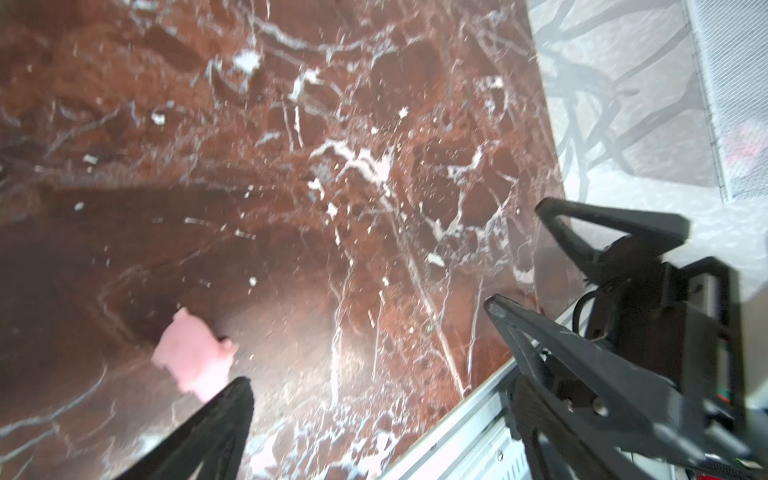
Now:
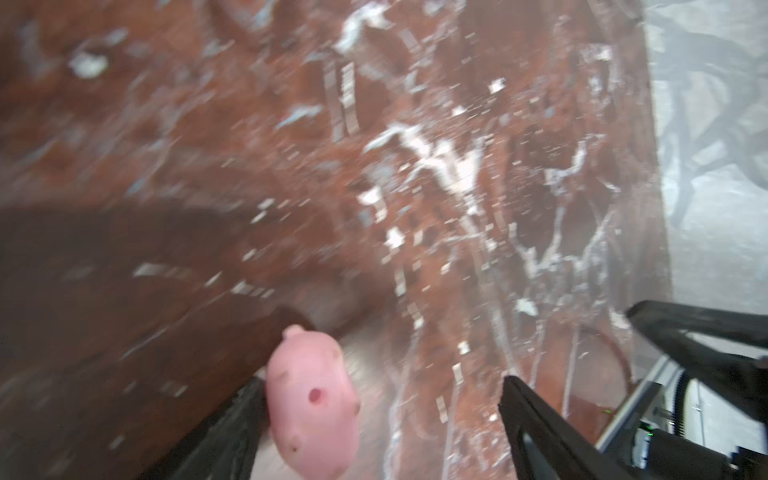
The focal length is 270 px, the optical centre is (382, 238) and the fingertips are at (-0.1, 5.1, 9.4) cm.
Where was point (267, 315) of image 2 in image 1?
[254, 249]
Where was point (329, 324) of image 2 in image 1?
[292, 257]
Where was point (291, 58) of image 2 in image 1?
[261, 106]
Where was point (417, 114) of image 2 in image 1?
[345, 133]
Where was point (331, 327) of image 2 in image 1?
[293, 259]
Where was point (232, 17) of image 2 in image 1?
[229, 86]
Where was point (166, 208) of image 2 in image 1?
[198, 189]
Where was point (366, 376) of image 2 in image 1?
[317, 290]
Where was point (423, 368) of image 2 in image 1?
[355, 290]
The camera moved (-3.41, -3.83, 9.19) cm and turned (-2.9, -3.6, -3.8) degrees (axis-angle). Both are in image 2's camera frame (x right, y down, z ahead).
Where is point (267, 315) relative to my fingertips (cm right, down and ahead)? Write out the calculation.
Match in image 1: (254, 249)
Lens distortion: small
Without the rotation = (254, 249) rotated by (2.9, 3.6, 3.8) degrees = (274, 227)
Disparity in y = 227 - 315 = -88 px
Pixels from centre = 227 - 238 = -11 px
Depth = (focal length * move down - pixels from centre * move ahead) / disparity = (270 * (-3.83) - (-11) * 9.19) / (-88) = (-1034.1 - (-101.09)) / (-88) = -933.01 / (-88) = 10.6 cm
Right of the camera: about -4.5 cm
Down from the camera: about 2.8 cm
Offset = (right, down, depth) - fingertips = (-4.5, 2.8, 10.6) - (-0.1, 5.1, 9.4) = (-4.4, -2.3, 1.2) cm
Between the fingers? no
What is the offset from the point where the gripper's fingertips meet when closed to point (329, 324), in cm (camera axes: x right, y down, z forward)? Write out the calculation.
Match in image 1: (292, 257)
Lens distortion: small
Without the rotation = (292, 257) rotated by (2.9, 3.6, 3.8) degrees = (310, 238)
Disparity in y = 238 - 324 = -86 px
Pixels from centre = 238 - 238 = 0 px
Depth = (focal length * move down - pixels from centre * move ahead) / disparity = (270 * (-3.83) - 0 * 9.19) / (-86) = (-1034.1 - 0) / (-86) = -1034.1 / (-86) = 12.0 cm
Right of the camera: about -2.4 cm
Down from the camera: about 3.6 cm
Offset = (right, down, depth) - fingertips = (-2.4, 3.6, 12.0) - (-0.1, 5.1, 9.4) = (-2.3, -1.5, 2.6) cm
Between the fingers? no
